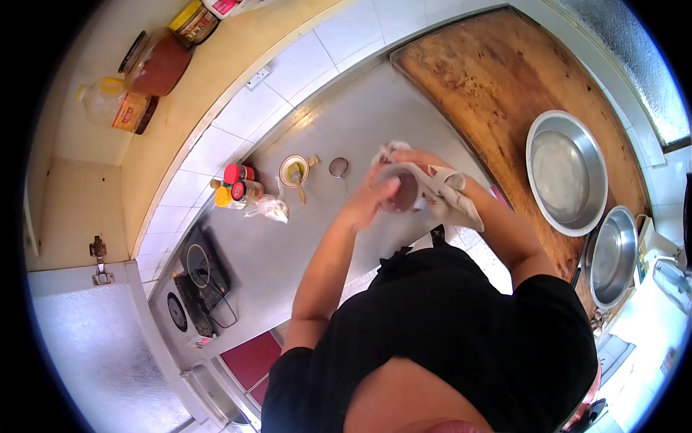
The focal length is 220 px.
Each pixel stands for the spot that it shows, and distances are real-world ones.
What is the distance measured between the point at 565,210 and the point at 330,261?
0.674 m

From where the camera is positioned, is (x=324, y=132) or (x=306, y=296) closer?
(x=306, y=296)

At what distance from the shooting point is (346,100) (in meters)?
0.688

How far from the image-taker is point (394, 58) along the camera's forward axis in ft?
2.043

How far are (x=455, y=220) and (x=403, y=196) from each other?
0.114 m

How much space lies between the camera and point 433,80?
1.931ft

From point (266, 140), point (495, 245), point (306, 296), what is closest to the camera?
point (495, 245)

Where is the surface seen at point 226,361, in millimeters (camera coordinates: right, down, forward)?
(-834, 844, 947)

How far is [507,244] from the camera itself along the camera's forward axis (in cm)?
31.4

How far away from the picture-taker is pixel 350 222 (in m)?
0.366

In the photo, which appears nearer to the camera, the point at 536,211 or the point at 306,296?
the point at 306,296

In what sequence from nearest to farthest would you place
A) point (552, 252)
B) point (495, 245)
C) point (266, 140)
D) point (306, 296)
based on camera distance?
point (495, 245), point (306, 296), point (552, 252), point (266, 140)

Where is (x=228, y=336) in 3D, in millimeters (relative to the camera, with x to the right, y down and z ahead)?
(-663, 560, 827)

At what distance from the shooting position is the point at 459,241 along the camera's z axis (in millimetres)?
1349

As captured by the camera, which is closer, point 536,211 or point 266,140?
point 536,211

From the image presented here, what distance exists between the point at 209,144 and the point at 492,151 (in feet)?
3.278

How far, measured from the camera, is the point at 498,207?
0.320 m

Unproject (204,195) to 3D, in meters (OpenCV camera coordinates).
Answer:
(-0.670, -0.111, 0.745)

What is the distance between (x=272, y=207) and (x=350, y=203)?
45.4 centimetres

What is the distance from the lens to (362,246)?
0.709 meters

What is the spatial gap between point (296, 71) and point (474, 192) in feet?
1.948

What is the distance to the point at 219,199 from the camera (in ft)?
2.158

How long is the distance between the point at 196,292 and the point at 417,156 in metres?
1.189
